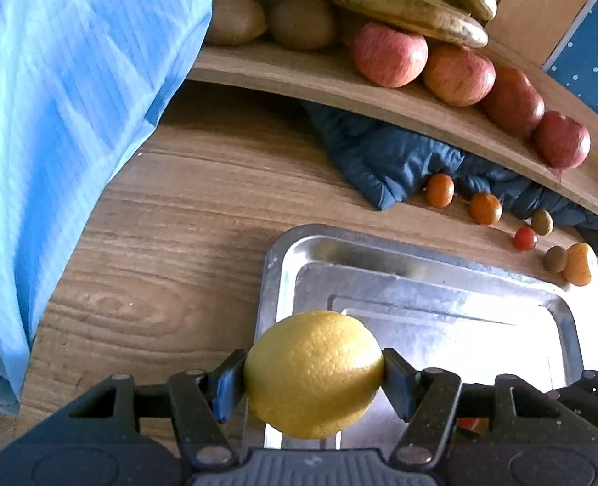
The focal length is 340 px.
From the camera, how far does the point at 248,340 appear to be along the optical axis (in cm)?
17.7

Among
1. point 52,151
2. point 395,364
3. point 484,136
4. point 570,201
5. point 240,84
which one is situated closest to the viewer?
point 395,364

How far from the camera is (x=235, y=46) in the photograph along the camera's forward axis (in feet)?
0.781

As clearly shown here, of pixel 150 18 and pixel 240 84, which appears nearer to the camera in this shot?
pixel 150 18

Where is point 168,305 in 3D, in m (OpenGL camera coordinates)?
(-0.071, -0.033, -0.173)

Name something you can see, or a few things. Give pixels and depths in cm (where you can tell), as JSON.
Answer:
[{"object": "light blue cloth", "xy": [36, 92]}, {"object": "metal tray", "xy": [426, 262], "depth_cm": 22.1}, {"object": "wooden shelf", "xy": [357, 88], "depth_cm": 24.1}, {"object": "dark blue cloth", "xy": [384, 157], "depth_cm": 25.3}, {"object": "yellow lemon", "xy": [313, 370], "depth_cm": 10.6}]

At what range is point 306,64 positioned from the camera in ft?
0.804

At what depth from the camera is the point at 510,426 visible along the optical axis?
0.055 metres

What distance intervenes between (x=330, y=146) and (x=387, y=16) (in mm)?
117

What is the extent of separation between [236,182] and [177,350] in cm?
12.8

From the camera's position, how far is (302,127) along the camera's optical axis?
0.296m

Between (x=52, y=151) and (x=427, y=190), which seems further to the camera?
(x=427, y=190)

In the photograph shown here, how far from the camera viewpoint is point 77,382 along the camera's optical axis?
0.137 metres

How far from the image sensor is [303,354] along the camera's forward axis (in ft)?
0.353

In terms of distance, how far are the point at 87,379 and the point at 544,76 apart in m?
0.481

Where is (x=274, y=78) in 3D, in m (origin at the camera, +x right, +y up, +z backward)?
(-0.018, 0.119, -0.224)

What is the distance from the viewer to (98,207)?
0.650ft

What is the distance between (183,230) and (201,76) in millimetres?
115
